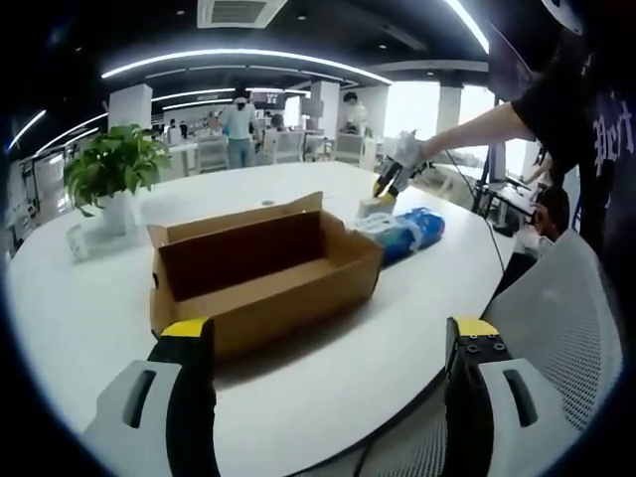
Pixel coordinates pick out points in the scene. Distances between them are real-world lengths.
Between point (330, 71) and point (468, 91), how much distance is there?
3.795m

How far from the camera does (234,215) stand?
17.15 inches

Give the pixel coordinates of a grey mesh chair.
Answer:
(566, 328)

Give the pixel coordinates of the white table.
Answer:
(89,298)

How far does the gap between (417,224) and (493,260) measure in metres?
0.244

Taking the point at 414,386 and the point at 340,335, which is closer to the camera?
the point at 414,386

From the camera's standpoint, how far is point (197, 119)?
4.726m

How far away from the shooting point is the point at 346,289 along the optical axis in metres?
0.259

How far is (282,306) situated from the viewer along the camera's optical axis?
20.3 centimetres

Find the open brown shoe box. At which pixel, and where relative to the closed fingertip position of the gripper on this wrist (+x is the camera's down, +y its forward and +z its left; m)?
(263, 271), offset (0.020, 0.220, 0.105)

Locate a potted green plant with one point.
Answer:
(109, 174)

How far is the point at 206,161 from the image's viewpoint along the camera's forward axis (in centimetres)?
269.5

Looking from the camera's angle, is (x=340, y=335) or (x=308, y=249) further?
(x=308, y=249)

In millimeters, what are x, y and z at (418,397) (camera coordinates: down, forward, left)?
(190, 165, -104)

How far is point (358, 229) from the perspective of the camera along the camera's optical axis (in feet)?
1.252

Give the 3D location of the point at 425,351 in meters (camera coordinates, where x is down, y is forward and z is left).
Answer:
(0.159, 0.222, -0.130)

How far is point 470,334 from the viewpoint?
0.248 ft

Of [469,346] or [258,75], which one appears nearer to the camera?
[469,346]

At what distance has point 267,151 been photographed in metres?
2.866

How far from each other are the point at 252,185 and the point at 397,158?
1.886ft

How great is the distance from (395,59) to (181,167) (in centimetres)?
487.2
